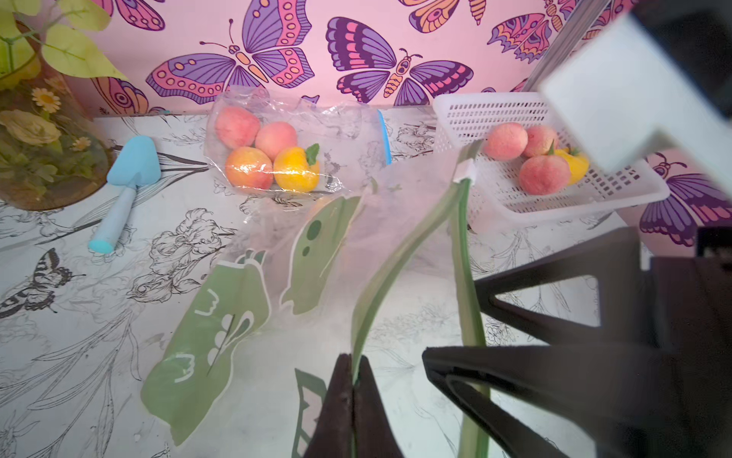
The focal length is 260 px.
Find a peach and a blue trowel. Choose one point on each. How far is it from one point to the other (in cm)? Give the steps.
Peach: at (248, 167), depth ≈ 37.2 cm
Blue trowel: at (135, 167), depth ≈ 39.9 cm
Gap across the image ≈ 18.5 cm
Depth gap = 39.9 − 37.2 = 2.7 cm
Distance = √(gap across the image² + depth gap²) = √(18.5² + 2.7²) = 18.7 cm
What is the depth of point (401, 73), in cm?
58.5
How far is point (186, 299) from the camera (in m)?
0.329
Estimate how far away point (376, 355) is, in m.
0.328
